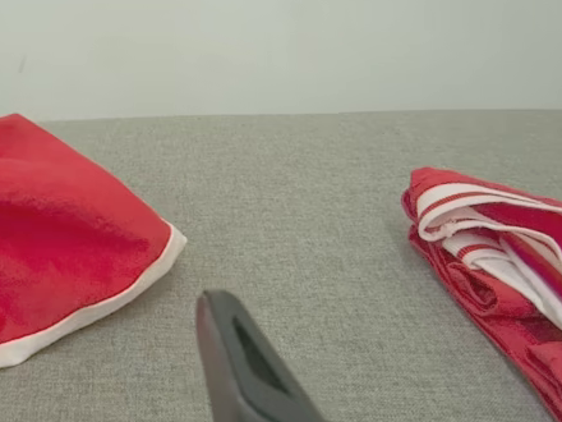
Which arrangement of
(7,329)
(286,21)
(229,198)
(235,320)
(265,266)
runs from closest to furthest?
(235,320) → (7,329) → (265,266) → (229,198) → (286,21)

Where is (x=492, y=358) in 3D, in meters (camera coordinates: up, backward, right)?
(-0.054, -0.252, 0.075)

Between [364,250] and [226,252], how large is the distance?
62mm

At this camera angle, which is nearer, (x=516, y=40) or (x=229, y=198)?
(x=229, y=198)

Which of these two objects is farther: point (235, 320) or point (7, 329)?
point (7, 329)

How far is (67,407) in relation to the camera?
0.668 ft

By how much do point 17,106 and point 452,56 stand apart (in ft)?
1.323

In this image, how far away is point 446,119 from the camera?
488 mm

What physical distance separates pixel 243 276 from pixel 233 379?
0.186 metres

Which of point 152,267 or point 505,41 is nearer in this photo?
point 152,267

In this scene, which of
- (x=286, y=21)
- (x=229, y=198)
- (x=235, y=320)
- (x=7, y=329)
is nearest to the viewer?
(x=235, y=320)

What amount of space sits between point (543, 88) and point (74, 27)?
0.433m

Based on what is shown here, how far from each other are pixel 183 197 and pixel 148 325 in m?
0.105

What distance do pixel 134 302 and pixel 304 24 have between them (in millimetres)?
417

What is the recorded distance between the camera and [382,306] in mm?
269

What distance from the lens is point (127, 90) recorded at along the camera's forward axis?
23.70 inches

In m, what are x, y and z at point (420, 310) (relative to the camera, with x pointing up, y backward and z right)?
(-0.040, -0.271, 0.054)

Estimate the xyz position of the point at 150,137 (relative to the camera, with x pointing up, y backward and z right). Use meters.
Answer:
(0.050, -0.414, -0.084)

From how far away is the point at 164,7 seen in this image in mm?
578

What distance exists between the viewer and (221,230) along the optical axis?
30.6cm

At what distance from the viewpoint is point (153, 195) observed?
1.088ft

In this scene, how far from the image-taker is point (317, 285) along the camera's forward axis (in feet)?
0.905

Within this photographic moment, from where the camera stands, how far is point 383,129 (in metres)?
0.454
